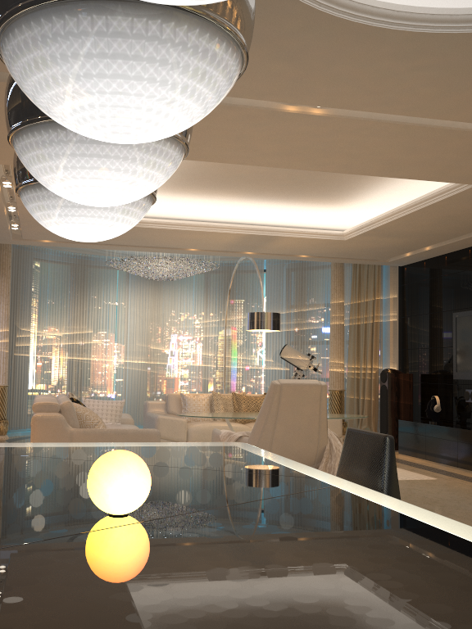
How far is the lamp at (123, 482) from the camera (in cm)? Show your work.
Endpoints: (118, 449), (118, 515)
Physical size ≈ 13.1 cm
Size in pixels = 515 - 449 = 66 px
Focal length ≈ 730 px
Distance from the camera = focal length * physical size / size in pixels = 730 * 13.1 / 66 = 144.9 cm
